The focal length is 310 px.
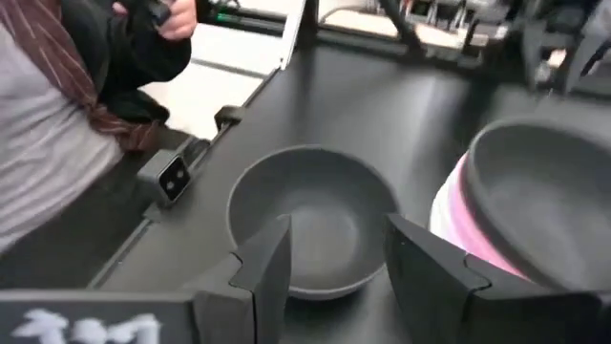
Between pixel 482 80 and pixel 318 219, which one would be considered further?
pixel 482 80

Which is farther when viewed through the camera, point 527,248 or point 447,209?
point 447,209

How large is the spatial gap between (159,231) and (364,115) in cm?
32.8

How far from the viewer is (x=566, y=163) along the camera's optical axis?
25.2 centimetres

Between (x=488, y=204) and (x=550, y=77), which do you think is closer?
(x=488, y=204)

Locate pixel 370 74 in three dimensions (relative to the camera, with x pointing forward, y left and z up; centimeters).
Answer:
(56.0, -11.4, 18.3)

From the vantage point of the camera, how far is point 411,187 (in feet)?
1.254

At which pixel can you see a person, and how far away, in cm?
(57, 115), 37.7 cm

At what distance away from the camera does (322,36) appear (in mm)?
656

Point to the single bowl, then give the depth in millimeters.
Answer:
(316, 215), 326 millimeters

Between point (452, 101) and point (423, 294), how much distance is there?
501mm

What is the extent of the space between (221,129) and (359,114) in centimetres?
21.1

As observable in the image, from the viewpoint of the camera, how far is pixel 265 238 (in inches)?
3.25

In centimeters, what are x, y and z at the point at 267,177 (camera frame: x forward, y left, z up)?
(31.6, 4.2, -0.3)

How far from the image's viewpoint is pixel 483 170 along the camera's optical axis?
25.7 centimetres

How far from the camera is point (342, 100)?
50.6 centimetres

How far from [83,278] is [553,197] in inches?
17.65

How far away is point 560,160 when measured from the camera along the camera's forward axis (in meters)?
0.254

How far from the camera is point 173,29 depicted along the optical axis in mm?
429
